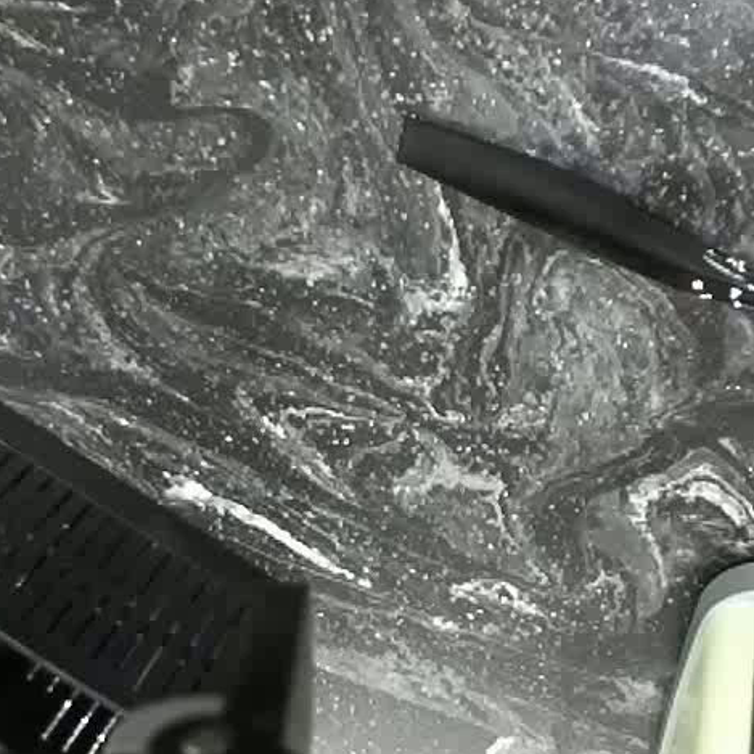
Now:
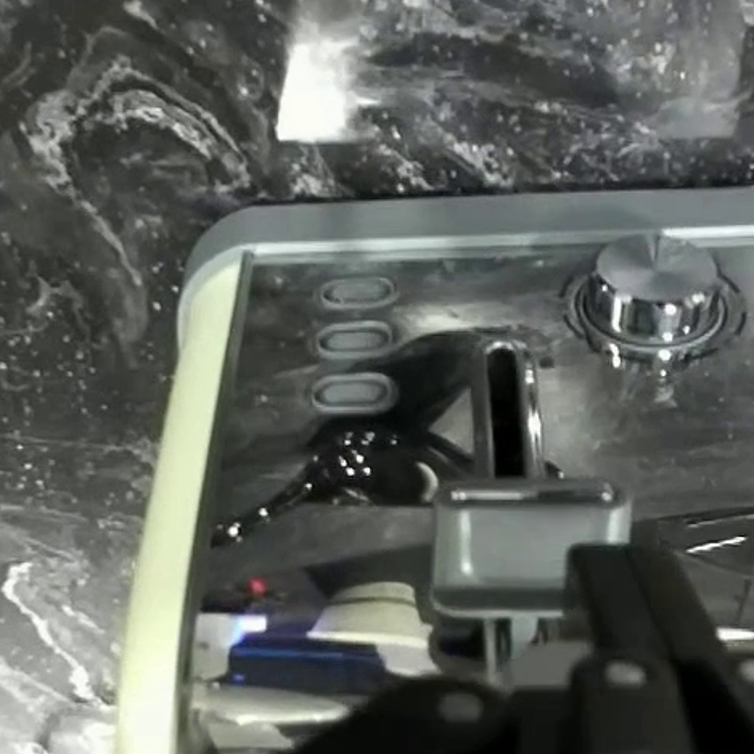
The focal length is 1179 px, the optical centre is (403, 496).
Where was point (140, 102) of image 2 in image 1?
[707, 488]
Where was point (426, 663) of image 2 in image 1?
out of view
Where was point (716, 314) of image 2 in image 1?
out of view
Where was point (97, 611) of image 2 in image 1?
out of view
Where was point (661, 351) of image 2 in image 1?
out of view
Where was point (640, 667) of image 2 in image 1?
on the gripper
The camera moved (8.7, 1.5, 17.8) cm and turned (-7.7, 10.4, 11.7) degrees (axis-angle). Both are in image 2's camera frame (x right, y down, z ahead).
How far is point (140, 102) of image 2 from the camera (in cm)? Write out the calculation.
Same point in image 1: (707, 488)
Lens distortion: small
Without the rotation = (707, 488) rotated by (7.7, -10.4, -11.7) degrees = (466, 292)
Disparity in x = 466 - 140 = 326 px
Pixels from centre = 466 - 403 = 63 px
Depth = (focal length × move right - pixels from centre × move ahead) / disparity = (1179 × 8.7 - 63 × 17.8) / 326 = (10257.3 - 1121.4) / 326 = 9135.9 / 326 = 28.0 cm
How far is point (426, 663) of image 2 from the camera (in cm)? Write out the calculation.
Same point in image 1: out of view, so can't triangulate
Estimated depth ≈ 19.7 cm
